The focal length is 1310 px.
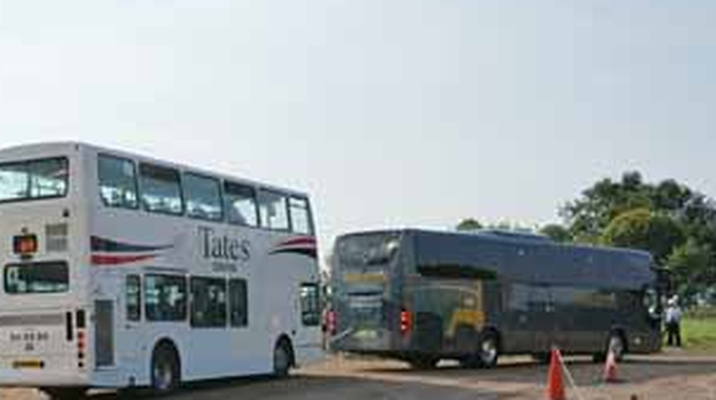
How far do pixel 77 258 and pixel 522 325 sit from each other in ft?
52.6

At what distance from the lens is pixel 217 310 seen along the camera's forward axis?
24.3 m

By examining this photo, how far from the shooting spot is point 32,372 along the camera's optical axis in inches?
784

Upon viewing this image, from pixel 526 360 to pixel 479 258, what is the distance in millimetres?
6530

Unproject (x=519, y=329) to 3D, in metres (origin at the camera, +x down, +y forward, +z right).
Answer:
(3.21, 33.19, 3.94)

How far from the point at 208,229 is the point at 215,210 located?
0.57 metres

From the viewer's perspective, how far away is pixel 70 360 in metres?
19.8

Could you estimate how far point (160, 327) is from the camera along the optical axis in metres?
22.1

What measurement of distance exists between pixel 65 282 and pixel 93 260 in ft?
1.81

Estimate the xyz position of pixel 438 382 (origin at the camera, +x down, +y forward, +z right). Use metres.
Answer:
(3.53, 25.82, 1.53)

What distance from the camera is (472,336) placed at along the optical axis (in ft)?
103

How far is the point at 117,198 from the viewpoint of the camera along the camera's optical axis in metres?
20.8

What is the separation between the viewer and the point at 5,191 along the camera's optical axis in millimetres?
20428

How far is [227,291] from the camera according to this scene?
24.7 metres

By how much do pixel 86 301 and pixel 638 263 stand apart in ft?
75.5

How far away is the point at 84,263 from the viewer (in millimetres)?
19664

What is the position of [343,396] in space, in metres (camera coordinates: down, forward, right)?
(3.28, 22.07, -0.26)

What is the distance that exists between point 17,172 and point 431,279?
12275 millimetres
